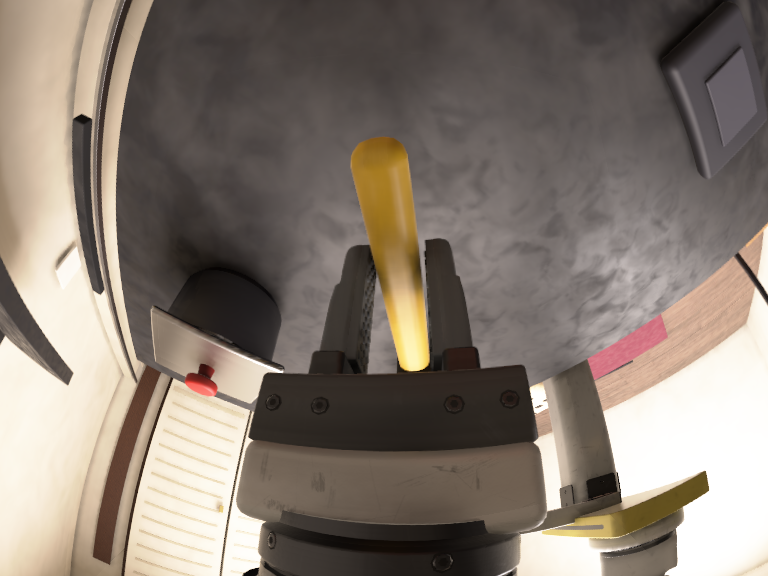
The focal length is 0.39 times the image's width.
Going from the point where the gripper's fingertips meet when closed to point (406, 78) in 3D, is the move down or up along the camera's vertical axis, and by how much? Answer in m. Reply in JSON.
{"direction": "up", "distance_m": 0.118}

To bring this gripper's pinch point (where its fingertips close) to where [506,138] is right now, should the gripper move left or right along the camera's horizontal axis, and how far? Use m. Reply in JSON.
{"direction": "right", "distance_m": 0.079}

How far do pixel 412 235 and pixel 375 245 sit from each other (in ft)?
0.04

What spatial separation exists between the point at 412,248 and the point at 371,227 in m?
0.02

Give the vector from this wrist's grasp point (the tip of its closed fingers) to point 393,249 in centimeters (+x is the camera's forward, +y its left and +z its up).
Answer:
(-2.6, 0.3, 0.0)

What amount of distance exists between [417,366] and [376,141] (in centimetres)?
12.2

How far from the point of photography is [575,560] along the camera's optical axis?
198.5 cm

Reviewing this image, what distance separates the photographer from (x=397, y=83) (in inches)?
6.28

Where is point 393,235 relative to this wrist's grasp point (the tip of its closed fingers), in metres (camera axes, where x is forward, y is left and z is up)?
(-0.030, 0.004, 0.004)

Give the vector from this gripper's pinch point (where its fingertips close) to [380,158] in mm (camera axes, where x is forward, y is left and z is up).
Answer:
(-49, 8, 23)

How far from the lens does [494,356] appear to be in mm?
389

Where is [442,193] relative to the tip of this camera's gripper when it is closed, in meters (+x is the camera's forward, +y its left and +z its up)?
(0.089, -0.038, 0.058)

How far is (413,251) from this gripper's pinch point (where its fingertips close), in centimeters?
2.2

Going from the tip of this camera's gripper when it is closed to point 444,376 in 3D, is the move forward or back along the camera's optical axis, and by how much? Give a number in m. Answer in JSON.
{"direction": "back", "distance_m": 0.062}

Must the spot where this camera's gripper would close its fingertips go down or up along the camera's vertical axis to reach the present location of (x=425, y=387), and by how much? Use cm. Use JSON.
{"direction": "down", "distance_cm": 3.7}

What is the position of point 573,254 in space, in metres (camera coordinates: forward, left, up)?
(0.250, -0.185, 0.033)

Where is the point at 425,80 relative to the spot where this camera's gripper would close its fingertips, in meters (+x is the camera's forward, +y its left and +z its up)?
(0.027, -0.019, 0.117)

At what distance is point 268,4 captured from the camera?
0.12 metres

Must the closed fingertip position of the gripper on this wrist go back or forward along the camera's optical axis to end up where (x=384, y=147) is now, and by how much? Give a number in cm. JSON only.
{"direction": "back", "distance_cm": 4.9}

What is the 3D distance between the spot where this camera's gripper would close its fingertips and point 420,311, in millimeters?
26
